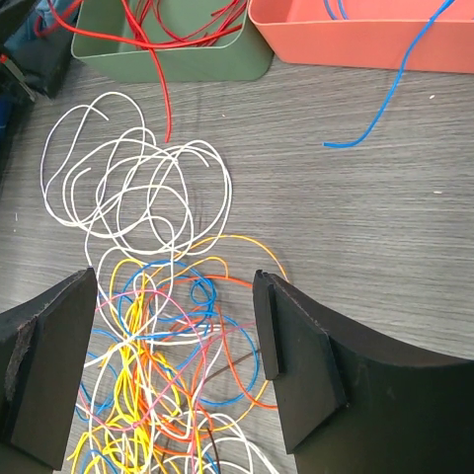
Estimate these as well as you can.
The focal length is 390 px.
- Hey, can you tell whether the gripper is left or right of the green tray @ (x=241, y=56) in this picture?
= left
- Does the orange bin @ (x=379, y=30) have to be shifted right or left in the frame to come in line with the gripper?
= left
